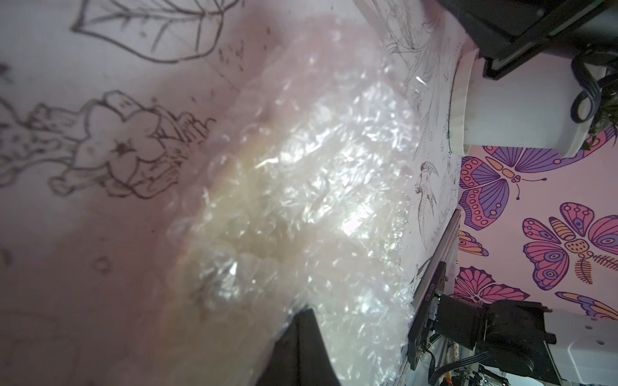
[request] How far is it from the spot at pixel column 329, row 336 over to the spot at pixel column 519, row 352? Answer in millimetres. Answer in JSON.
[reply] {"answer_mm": 356}
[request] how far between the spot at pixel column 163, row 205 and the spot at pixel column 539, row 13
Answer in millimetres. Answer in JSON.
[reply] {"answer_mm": 261}
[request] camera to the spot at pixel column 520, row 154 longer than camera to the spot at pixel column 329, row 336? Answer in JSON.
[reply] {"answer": true}
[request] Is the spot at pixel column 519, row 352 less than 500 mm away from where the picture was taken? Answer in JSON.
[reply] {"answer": true}
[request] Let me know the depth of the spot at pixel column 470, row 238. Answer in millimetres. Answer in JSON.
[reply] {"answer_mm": 564}
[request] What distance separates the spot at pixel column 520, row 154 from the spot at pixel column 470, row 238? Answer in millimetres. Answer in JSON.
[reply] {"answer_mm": 221}
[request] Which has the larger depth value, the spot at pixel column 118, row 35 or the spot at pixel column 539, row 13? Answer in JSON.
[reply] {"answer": "spot at pixel column 539, row 13"}
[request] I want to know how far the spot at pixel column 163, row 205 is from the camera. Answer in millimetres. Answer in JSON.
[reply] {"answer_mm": 66}
